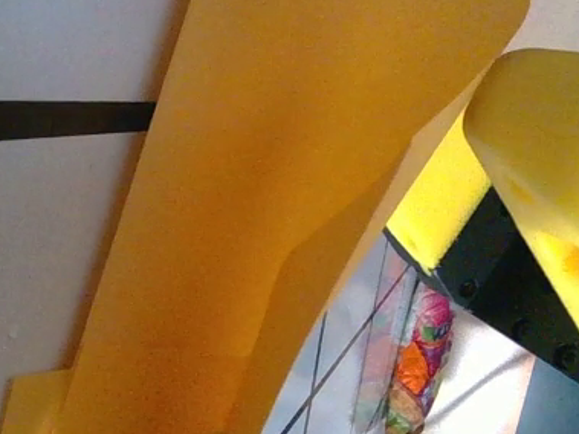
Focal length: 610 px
Comparing the spot at (535, 222) and the red-and-yellow snack packet near (420, 364), the smaller distance from the camera belongs to the spot at (535, 222).
Comparing the orange-yellow paper near (291, 181) and the spot at (86, 123), the smaller distance from the camera belongs to the spot at (86, 123).
Comparing the spot at (478, 361) and the spot at (122, 171), the smaller distance from the camera belongs to the spot at (122, 171).
